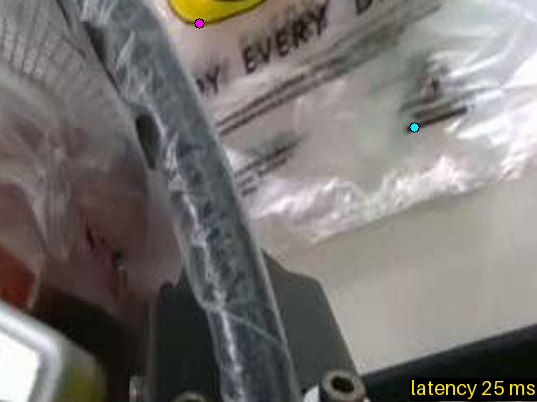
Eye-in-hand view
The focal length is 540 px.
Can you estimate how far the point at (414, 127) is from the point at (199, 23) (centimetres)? Close to 15.4 cm.
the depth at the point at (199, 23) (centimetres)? About 38.5 cm.
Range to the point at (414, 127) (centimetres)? I'd estimate 38.4 cm.
